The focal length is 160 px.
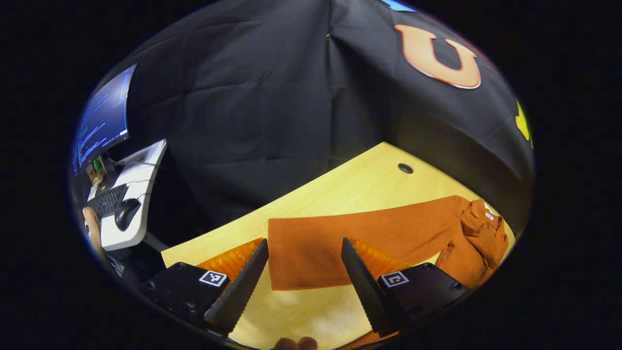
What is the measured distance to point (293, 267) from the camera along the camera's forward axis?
16.6cm

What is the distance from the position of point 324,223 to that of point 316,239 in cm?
3.4

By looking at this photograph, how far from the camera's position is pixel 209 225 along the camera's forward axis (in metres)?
0.802

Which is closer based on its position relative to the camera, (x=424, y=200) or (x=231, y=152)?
(x=424, y=200)

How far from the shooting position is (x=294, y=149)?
0.588 meters

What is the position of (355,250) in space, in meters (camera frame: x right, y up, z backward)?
(0.040, -0.070, -0.117)

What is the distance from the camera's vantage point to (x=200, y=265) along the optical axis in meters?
0.074

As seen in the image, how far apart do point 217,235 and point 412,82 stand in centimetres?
60.9

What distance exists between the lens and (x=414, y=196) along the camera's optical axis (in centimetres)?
29.2

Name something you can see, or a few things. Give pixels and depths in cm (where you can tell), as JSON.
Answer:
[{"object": "wooden table", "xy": [350, 184], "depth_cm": 30.9}, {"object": "outstretched sleeve", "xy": [340, 243]}, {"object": "garment", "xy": [481, 238]}, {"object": "keyboard", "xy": [108, 199]}]

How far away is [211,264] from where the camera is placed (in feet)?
0.259

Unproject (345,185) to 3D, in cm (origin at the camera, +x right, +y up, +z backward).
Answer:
(7.3, -1.6, -30.5)

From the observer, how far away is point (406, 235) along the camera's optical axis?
206 mm

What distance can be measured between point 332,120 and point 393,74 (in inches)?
11.33

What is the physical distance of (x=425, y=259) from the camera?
161 millimetres

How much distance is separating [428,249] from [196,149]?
0.783 metres

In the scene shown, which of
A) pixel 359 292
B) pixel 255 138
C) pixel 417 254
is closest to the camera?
pixel 359 292

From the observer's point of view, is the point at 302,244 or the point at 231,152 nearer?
the point at 302,244
